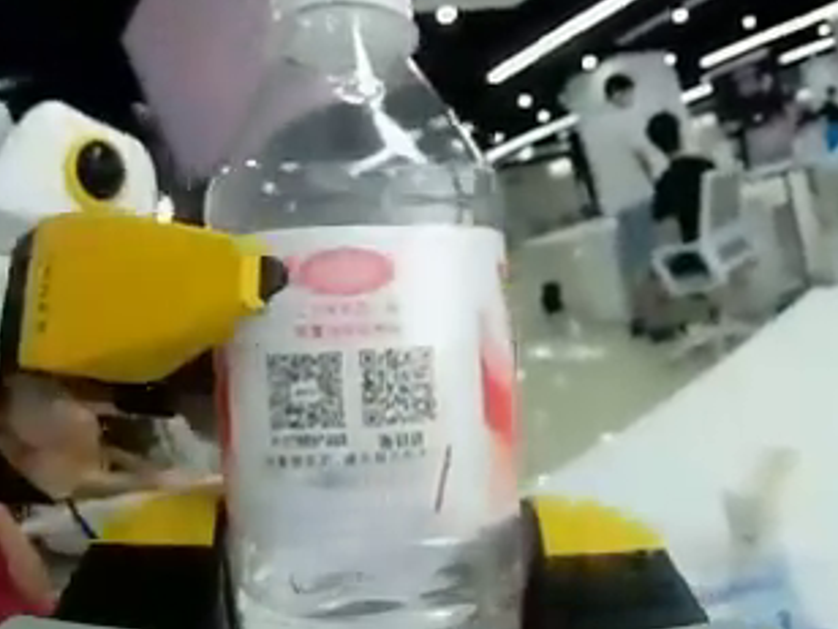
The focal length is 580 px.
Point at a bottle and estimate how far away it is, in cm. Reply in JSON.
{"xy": [368, 390], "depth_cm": 8.2}
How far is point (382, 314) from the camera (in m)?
0.084
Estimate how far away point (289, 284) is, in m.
0.084
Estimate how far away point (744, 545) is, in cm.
32.6
